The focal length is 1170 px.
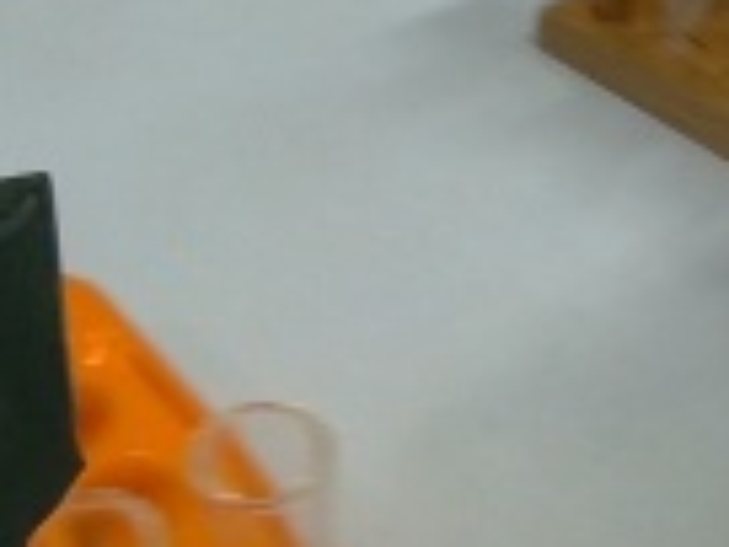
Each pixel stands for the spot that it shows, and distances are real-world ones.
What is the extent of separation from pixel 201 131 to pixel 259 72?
35 mm

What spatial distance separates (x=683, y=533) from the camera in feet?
0.790

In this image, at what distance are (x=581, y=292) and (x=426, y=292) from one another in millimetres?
40

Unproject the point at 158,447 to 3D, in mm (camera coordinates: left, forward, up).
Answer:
(33, 198, -28)

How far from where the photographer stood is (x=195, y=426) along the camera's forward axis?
0.659 feet

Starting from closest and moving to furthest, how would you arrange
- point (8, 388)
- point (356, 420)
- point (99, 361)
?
point (8, 388), point (99, 361), point (356, 420)

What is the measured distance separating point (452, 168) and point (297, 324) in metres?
0.075

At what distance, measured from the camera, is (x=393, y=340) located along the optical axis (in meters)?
0.283

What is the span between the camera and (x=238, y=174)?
0.332 metres

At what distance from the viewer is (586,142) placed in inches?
13.48

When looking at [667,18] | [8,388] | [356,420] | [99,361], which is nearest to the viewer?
[8,388]

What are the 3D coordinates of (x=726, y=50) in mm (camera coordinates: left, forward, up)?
(-114, 354, 70)

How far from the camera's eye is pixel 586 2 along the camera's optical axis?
1.239 ft

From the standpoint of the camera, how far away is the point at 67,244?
30.9 centimetres

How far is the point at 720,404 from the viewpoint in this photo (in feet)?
0.875

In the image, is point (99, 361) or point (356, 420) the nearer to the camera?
point (99, 361)

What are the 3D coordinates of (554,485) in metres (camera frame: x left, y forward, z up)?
(-0.041, 0.251, -0.045)

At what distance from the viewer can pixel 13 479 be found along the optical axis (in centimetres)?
8.7

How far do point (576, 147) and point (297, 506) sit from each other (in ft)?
0.762

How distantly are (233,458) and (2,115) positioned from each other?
0.803 feet

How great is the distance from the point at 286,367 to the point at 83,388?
74 millimetres

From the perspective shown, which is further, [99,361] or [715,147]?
[715,147]

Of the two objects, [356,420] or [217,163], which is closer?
[356,420]
